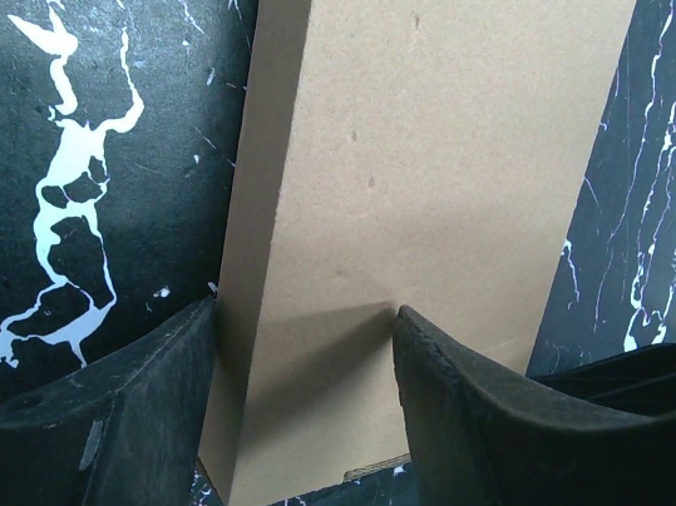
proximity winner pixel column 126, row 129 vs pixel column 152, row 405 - Pixel column 152, row 405.
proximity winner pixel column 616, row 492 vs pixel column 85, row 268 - Pixel column 616, row 492.
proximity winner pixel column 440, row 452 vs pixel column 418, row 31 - Pixel column 440, row 452.
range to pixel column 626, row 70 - 247 millimeters.
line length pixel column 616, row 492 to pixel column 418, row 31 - 112 millimeters.
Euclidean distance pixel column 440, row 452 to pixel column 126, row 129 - 104 millimeters.
